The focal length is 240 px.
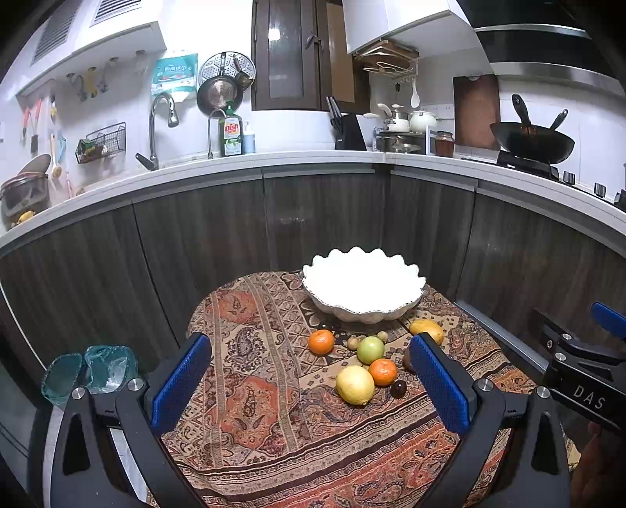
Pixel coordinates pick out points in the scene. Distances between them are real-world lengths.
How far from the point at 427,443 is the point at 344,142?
1.289 metres

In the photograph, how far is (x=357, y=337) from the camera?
0.451m

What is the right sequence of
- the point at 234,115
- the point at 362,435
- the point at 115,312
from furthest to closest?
1. the point at 234,115
2. the point at 115,312
3. the point at 362,435

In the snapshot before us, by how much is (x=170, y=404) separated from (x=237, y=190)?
660 mm

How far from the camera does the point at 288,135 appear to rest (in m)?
1.128

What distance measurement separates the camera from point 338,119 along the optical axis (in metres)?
1.111

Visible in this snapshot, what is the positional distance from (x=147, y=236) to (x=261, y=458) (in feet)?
2.105

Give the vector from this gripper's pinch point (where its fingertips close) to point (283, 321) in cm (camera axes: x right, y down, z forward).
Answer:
(-5.7, 8.4, 37.1)

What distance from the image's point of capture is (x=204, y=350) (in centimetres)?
10.1

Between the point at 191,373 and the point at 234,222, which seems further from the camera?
the point at 234,222

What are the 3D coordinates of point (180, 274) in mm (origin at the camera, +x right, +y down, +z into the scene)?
(-406, 29, 676)

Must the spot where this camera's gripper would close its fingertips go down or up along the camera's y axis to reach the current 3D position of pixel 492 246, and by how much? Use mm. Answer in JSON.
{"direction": "up", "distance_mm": 82}

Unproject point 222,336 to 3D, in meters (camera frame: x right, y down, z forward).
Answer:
(-0.176, 0.144, 0.448)

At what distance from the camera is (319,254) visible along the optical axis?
2.766 feet

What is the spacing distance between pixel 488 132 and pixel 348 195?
2.554ft

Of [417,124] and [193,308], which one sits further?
[417,124]

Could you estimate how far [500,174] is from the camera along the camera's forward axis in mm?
385

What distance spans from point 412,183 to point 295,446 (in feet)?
2.465

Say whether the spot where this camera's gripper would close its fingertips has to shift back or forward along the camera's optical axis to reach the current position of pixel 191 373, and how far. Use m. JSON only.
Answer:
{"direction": "back", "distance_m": 0.046}

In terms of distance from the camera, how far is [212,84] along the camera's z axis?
850mm

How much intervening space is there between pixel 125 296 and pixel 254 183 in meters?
0.562

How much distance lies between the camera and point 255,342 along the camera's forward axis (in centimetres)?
43.9

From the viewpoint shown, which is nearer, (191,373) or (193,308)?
(191,373)

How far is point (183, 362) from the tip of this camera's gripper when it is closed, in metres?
0.071

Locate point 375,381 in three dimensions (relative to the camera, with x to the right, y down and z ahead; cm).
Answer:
(10.1, 18.0, 33.2)

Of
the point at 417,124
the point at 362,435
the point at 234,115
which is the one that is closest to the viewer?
the point at 362,435

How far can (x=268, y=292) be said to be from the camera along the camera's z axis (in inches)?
23.71
